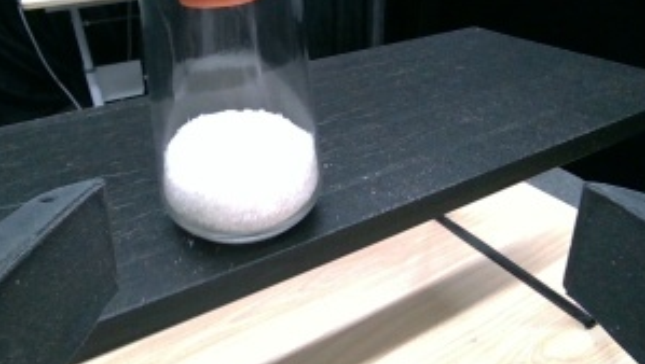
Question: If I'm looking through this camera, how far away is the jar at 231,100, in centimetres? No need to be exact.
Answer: Around 15 centimetres.

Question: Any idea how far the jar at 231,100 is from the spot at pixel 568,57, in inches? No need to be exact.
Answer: Estimated: 13 inches.

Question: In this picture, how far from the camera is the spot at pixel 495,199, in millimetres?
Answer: It's about 594 millimetres away.

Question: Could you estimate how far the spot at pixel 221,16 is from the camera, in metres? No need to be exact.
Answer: 0.14 metres, roughly.

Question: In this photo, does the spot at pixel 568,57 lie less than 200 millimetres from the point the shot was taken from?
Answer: no

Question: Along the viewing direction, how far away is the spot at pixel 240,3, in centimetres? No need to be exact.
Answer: 14 centimetres or so.

